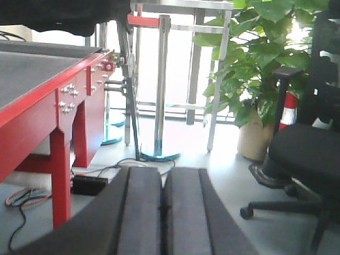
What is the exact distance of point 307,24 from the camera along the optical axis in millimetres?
1755

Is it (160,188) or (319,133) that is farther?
(319,133)

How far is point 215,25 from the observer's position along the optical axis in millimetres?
2036

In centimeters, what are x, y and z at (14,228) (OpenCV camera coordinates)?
(-65.7, 42.7, 143.9)

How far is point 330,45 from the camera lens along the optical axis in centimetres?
153.1

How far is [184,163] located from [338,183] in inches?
41.85

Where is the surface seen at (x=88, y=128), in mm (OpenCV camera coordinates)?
(-257, 3, 1063)

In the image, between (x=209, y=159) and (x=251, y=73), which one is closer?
(x=251, y=73)

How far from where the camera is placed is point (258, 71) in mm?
1908

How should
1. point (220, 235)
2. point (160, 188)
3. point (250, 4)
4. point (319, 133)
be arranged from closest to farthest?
point (220, 235) → point (160, 188) → point (319, 133) → point (250, 4)

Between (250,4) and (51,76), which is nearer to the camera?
(51,76)

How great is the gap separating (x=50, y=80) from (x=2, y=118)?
10.00 inches

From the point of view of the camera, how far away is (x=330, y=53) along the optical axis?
153.8 centimetres

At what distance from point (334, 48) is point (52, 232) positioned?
1.672 metres

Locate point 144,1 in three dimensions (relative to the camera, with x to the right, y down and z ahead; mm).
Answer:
(-148, -732, 1955)

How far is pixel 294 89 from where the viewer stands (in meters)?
1.794

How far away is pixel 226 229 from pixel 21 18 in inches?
44.22

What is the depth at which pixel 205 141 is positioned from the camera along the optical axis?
2.489 m

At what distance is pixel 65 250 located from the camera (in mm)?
69

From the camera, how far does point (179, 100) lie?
9.265 ft

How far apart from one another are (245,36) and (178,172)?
7.142 feet

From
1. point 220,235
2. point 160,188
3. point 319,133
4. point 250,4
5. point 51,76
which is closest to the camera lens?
point 220,235

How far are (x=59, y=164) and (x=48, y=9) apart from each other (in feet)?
1.645
